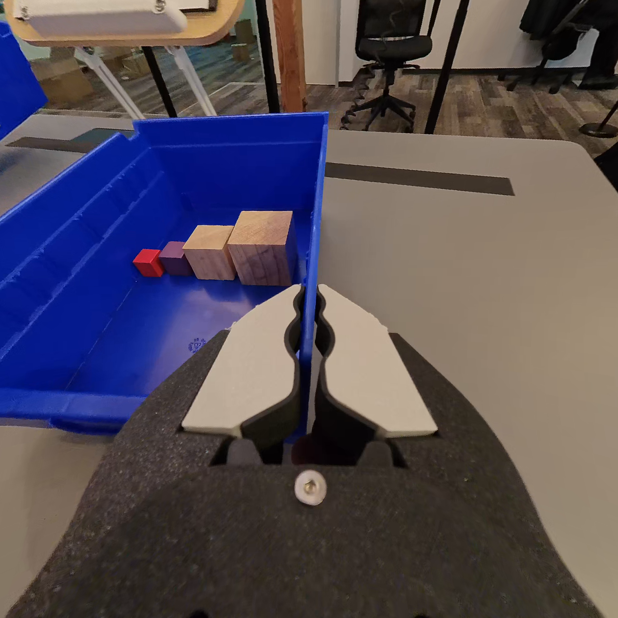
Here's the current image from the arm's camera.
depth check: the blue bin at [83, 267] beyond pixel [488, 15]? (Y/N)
N

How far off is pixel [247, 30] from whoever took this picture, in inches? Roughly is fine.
I'd say 170 inches.

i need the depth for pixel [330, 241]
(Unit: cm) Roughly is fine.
About 30 centimetres.

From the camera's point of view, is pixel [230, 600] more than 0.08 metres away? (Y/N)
N

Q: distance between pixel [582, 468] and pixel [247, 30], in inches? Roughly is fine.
I get 252 inches.

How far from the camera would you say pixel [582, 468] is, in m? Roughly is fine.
Somewhere near 0.15 metres.

